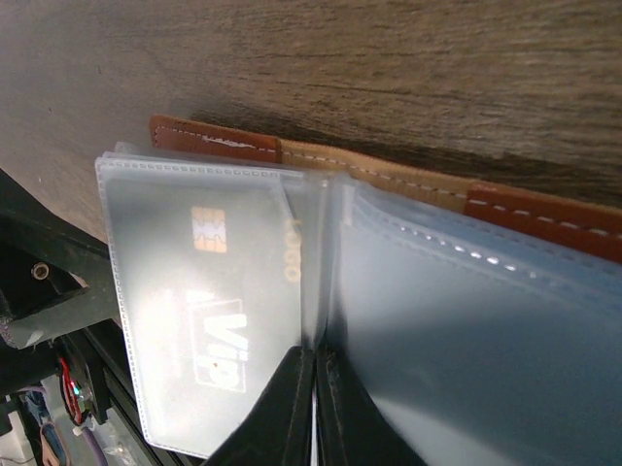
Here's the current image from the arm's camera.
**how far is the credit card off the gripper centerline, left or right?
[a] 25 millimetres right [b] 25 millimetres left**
[b]

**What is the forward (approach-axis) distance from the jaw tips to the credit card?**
7 millimetres.

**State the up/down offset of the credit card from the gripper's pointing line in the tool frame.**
18 millimetres up.

